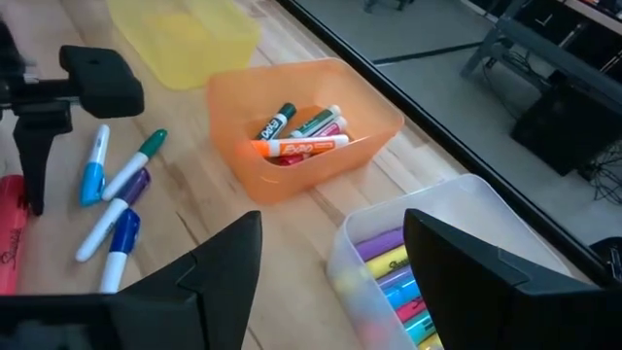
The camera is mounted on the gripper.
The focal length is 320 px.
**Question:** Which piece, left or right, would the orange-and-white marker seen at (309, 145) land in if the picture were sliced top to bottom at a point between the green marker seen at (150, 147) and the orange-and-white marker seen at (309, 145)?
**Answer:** right

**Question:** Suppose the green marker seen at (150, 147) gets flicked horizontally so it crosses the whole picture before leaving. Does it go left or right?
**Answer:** right

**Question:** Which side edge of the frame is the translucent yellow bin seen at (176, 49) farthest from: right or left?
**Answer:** right

